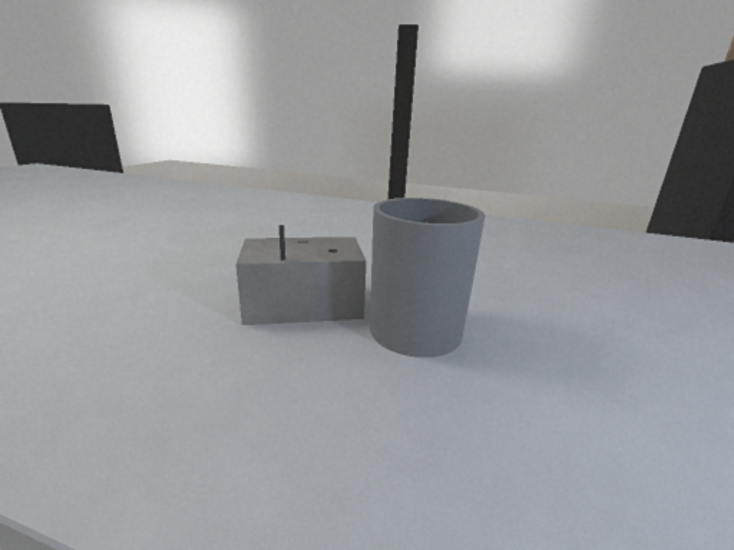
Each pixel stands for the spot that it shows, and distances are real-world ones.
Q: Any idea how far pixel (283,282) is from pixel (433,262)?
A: 13.4 centimeters
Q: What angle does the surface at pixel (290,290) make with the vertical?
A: 0 degrees
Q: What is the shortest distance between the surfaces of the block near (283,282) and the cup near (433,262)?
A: 0.7 centimeters
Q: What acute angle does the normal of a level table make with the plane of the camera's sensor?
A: 24 degrees
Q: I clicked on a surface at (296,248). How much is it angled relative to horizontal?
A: 0 degrees
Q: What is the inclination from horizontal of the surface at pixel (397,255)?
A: 89 degrees
